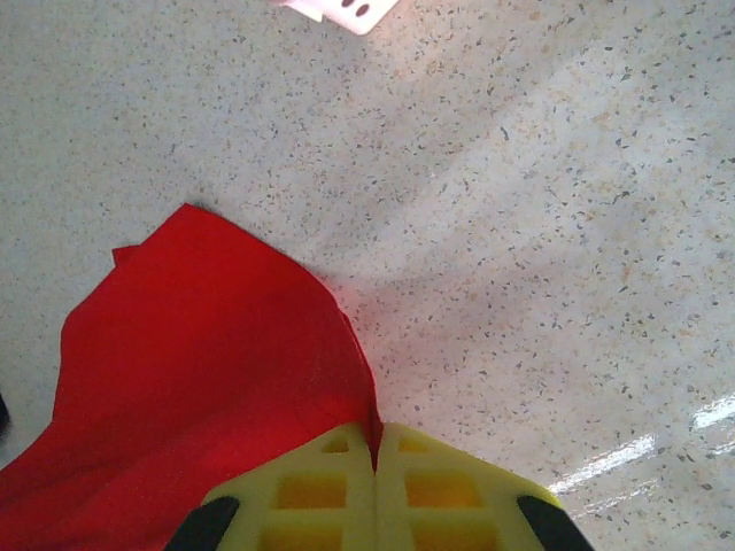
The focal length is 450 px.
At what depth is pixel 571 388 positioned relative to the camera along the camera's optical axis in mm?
236

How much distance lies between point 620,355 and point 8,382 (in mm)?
645

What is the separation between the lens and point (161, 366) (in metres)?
0.34

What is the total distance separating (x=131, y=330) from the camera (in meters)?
0.36

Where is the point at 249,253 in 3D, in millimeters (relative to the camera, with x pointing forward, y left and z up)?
(323, 86, 19)

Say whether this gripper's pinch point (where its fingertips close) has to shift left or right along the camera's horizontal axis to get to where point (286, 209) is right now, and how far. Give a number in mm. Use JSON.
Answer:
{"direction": "left", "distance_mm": 58}

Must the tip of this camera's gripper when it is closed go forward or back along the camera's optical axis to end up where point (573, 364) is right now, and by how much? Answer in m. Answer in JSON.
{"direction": "forward", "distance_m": 0.141}

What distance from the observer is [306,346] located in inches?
11.45

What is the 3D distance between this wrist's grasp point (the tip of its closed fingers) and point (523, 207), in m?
0.18

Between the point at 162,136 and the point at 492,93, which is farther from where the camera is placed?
the point at 162,136

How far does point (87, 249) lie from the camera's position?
422 millimetres

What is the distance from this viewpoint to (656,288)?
21.2 cm

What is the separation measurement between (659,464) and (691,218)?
0.12 meters

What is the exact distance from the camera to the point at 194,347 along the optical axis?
33.5cm

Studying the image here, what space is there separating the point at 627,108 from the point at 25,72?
1.701ft

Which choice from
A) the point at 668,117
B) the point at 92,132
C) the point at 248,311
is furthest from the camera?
the point at 92,132

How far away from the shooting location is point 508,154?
0.772ft

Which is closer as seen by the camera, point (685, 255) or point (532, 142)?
point (685, 255)

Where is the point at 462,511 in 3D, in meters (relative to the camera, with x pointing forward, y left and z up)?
(0.061, -0.013, -0.032)

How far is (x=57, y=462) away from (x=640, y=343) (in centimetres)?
43.5

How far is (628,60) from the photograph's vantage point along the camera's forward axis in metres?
0.20

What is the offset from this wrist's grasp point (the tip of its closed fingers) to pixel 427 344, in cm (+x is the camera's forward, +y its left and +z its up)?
(17.9, -3.4, -0.4)

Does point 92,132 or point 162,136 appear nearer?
point 162,136

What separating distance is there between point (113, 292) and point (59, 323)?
138 mm

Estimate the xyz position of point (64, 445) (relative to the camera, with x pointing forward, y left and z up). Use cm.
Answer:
(37.1, 25.4, -13.9)

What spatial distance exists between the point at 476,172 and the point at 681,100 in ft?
0.31

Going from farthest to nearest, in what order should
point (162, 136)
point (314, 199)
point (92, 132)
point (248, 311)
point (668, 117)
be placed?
1. point (92, 132)
2. point (162, 136)
3. point (248, 311)
4. point (314, 199)
5. point (668, 117)
